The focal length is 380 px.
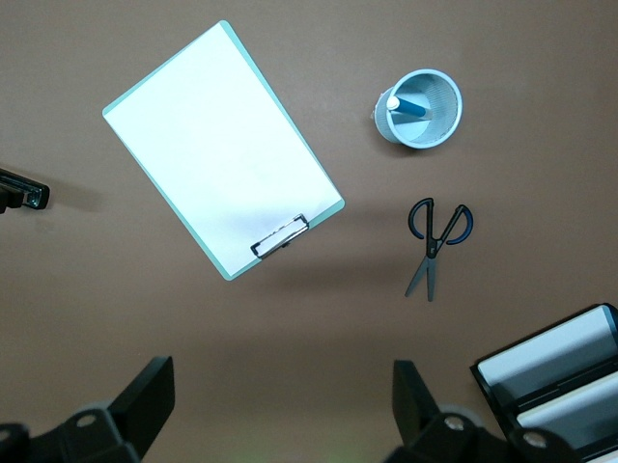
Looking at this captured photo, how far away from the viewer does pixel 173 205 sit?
0.562 meters

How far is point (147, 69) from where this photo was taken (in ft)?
1.712

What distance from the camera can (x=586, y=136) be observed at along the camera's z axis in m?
0.539

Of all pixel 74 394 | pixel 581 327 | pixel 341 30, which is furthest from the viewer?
pixel 74 394

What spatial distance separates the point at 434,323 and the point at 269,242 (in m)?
0.295

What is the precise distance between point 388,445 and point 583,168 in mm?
551

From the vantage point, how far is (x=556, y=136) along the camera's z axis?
1.770ft

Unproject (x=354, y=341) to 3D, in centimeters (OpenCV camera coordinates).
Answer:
(7.1, 17.8, 61.1)

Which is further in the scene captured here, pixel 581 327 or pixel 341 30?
pixel 581 327

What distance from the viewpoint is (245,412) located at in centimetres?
64.0

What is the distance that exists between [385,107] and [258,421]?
54.6 cm

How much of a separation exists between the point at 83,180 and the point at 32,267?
169mm

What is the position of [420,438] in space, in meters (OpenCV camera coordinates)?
(0.030, 0.056, 0.101)

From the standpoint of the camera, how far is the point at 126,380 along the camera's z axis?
62.7 cm

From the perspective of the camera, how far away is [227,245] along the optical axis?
1.883 feet

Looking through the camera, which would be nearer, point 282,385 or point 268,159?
point 268,159

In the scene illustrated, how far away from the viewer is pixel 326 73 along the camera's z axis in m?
0.523

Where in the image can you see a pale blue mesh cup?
[422,108]
